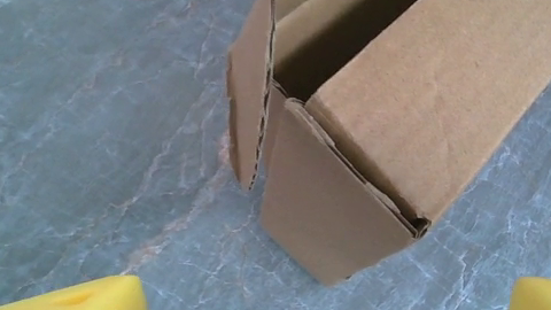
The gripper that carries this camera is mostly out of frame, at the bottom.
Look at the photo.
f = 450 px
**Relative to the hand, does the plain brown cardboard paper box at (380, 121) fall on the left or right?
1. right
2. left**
1

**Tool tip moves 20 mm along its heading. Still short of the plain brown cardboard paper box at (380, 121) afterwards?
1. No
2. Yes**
2

